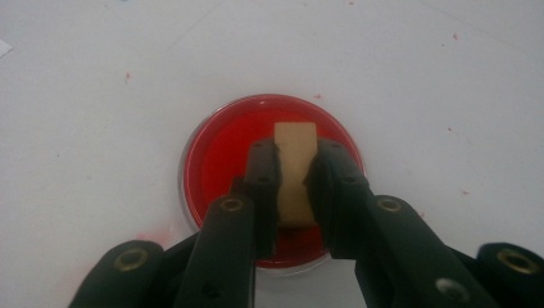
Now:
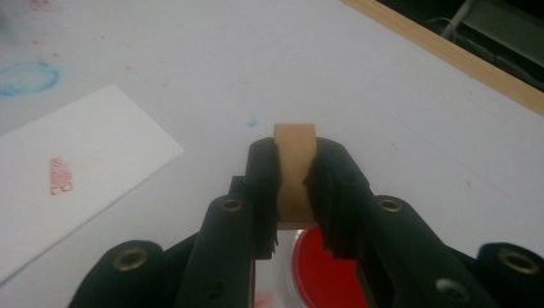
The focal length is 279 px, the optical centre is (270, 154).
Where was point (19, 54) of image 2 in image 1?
out of view
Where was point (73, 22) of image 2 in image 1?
out of view
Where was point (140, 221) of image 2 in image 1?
out of view
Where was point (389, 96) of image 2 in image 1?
out of view
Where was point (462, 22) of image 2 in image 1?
out of view
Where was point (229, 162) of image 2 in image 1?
[90, 55]
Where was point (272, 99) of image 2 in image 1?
out of view
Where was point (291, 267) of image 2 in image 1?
[183, 187]
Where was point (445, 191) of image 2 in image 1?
[423, 51]
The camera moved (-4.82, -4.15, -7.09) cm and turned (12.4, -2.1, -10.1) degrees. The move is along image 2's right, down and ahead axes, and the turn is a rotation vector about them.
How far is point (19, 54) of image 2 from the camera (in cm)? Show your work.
In image 1: out of view, so can't triangulate
Depth by eye ≈ 26.7 cm
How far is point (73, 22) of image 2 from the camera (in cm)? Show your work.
In image 1: out of view, so can't triangulate
Depth by eye ≈ 30.3 cm
